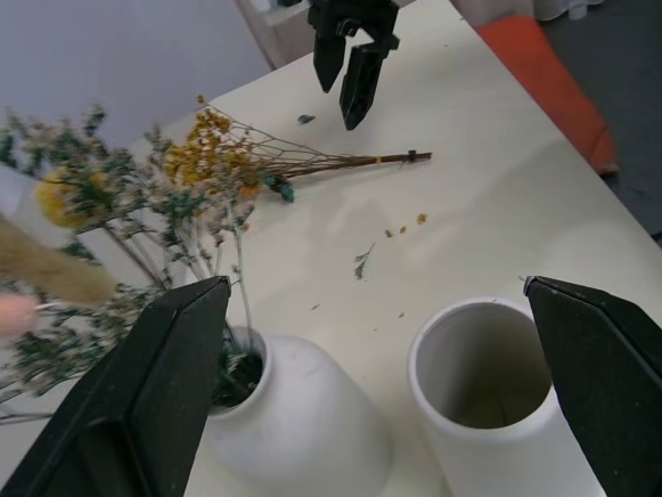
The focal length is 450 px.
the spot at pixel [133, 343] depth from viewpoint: 69 mm.
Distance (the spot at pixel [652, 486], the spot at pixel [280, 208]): 440 mm.
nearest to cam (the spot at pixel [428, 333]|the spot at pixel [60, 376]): The spot at pixel [60, 376].
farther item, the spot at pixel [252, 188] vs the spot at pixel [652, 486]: The spot at pixel [252, 188].
